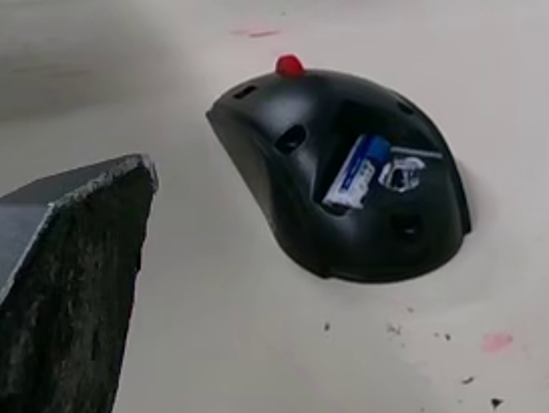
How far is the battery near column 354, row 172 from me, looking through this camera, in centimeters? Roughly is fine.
The depth is 23 centimeters.
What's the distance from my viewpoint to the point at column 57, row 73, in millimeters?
The point at column 57, row 73 sits about 344 millimeters away.
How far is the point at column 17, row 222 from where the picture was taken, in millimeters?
That's 75 millimeters.
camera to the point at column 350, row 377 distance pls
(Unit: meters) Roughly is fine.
I'd say 0.20 meters.
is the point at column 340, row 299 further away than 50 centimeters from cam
no
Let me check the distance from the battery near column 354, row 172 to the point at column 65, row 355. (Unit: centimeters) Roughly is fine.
Around 16 centimeters, point to point.
